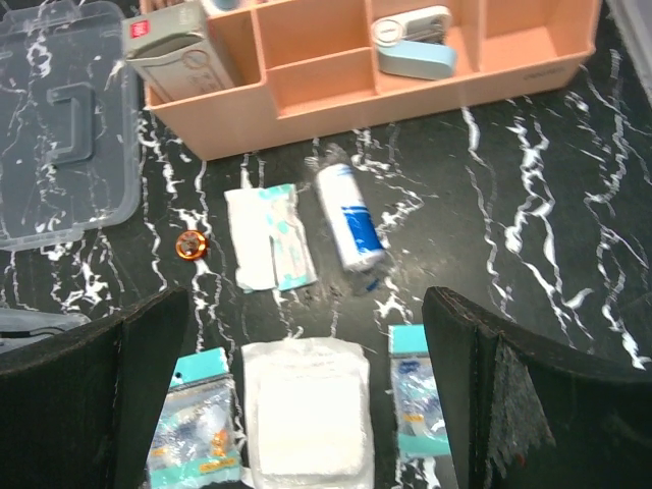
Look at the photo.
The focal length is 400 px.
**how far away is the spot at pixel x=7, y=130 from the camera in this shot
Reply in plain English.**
About 38.7cm.

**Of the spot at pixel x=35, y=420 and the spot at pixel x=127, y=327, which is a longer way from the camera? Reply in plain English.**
The spot at pixel x=127, y=327 sits farther back.

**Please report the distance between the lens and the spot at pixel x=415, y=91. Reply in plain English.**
Estimated at 30.8cm.

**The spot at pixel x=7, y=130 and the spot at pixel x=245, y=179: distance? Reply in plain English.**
24.9cm

